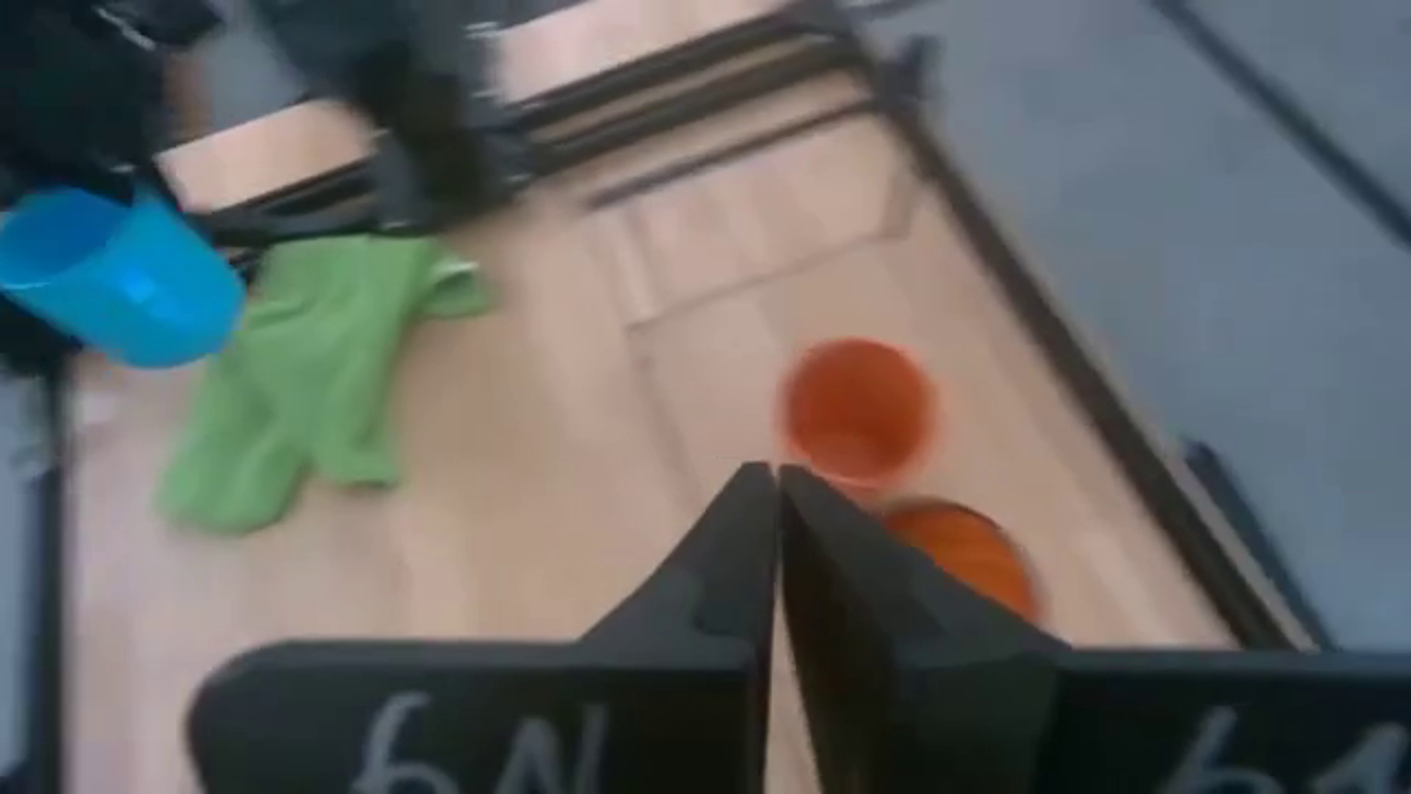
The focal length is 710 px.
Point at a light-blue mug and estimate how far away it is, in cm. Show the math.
Location: (111, 267)
Opposite edges: (82, 338), (160, 197)
Span in pixels = sqrt((160 - 82)**2 + (338 - 197)**2) = 161 px
Physical span ~ 8.9 cm
Depth = focal length * physical span / span in pixels = 710 * 8.9 / 161 = 39.2 cm
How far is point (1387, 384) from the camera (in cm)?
133.2
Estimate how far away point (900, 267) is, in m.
0.510
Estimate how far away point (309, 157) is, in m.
0.663
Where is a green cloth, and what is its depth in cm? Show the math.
Location: (292, 395)
Opposite edges: (244, 532), (398, 239)
Span in pixels = sqrt((398 - 244)**2 + (532 - 239)**2) = 331 px
Physical span ~ 25.1 cm
Depth = focal length * physical span / span in pixels = 710 * 25.1 / 331 = 53.8 cm
